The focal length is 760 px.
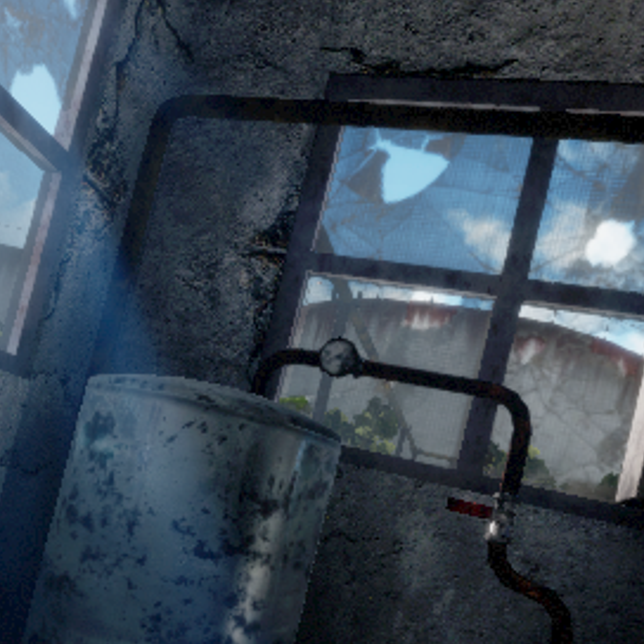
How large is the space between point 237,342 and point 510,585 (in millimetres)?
2199

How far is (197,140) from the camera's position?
546 cm

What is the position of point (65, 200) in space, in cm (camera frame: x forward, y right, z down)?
(430, -149, -70)

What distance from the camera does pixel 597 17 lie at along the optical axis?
5.20 meters

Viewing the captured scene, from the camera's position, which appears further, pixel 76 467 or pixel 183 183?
pixel 183 183

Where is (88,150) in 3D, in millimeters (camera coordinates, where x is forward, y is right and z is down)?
(4415, -1374, -987)

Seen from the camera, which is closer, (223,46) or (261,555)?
(261,555)

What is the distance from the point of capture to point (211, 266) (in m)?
5.19

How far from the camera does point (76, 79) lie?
172 inches

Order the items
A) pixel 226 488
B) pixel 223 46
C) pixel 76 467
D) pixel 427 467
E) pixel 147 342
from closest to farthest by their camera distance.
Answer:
1. pixel 226 488
2. pixel 76 467
3. pixel 427 467
4. pixel 147 342
5. pixel 223 46

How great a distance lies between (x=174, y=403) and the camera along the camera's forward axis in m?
3.45

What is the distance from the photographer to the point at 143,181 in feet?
15.4

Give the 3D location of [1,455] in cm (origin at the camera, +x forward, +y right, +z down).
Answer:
(390, -178, 73)

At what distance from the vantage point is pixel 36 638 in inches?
133

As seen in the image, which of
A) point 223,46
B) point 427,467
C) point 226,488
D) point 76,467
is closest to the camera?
point 226,488

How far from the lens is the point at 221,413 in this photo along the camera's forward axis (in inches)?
136

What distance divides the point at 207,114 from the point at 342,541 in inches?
107

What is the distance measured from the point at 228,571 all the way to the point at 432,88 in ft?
11.2

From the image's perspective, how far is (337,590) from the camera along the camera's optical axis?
4.49m

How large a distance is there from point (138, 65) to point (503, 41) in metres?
2.24

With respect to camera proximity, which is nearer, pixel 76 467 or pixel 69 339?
pixel 76 467

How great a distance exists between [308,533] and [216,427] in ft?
2.50

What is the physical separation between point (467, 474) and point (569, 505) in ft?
1.82
